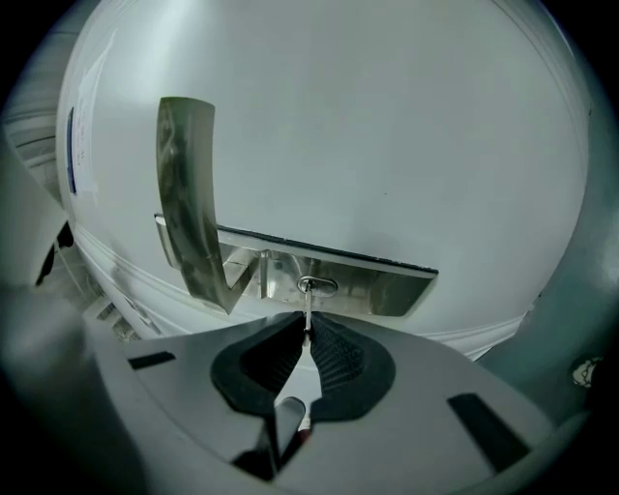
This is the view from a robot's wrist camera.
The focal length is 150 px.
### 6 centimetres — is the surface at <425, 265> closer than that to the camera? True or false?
False

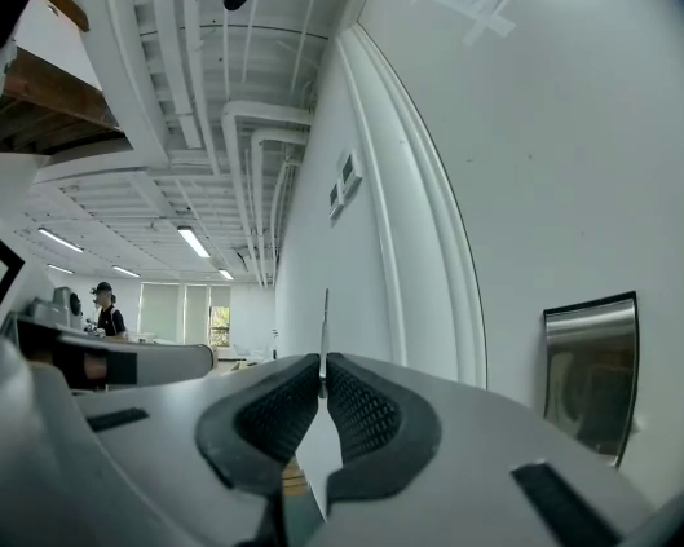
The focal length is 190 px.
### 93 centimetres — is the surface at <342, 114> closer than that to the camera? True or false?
True

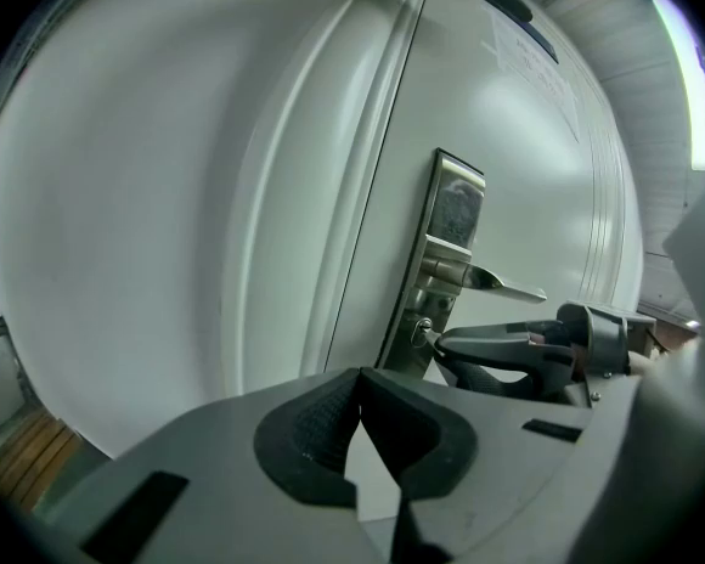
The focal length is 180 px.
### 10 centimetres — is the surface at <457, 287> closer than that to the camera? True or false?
False

